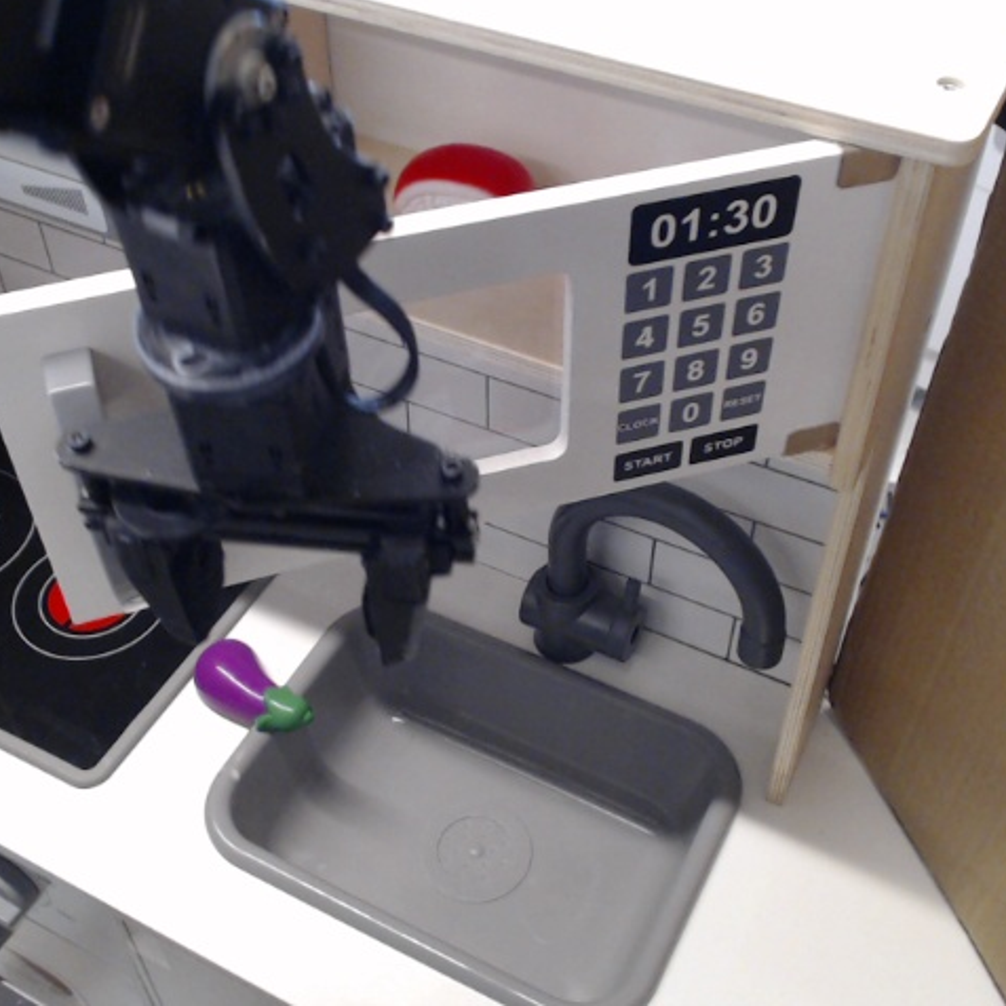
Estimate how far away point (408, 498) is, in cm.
29.8
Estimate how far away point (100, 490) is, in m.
0.33
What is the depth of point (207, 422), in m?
0.28
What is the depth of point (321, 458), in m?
0.30
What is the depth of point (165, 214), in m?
0.24
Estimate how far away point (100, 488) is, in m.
0.33
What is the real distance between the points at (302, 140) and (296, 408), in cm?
6.8
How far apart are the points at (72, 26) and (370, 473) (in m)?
0.14
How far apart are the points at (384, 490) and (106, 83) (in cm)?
13.1
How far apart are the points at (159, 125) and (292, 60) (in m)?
0.03
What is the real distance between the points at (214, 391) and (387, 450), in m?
0.06
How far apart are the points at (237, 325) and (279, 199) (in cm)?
3.1
